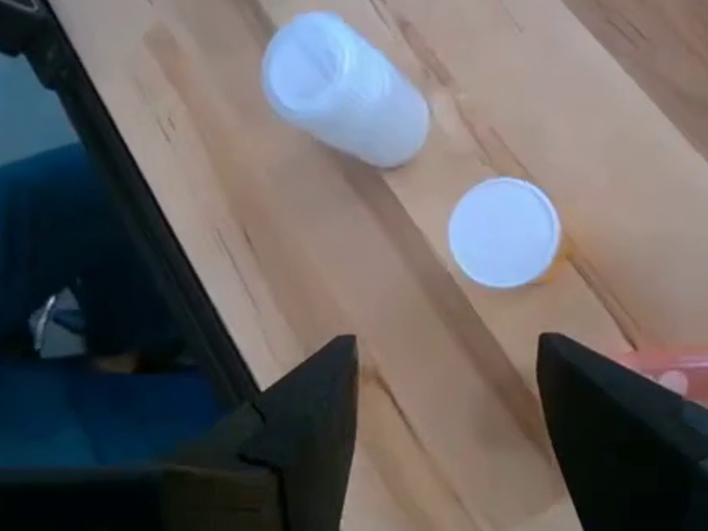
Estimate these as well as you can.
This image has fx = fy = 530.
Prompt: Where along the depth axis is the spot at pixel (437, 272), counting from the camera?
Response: 192 mm.

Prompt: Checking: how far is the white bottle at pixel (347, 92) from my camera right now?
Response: 145 mm.

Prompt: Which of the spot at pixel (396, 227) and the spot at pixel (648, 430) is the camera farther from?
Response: The spot at pixel (396, 227).

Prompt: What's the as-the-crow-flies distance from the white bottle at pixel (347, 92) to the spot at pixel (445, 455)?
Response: 129 mm.

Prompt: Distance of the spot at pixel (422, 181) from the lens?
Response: 195 mm.

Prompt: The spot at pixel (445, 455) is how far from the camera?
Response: 189 mm.

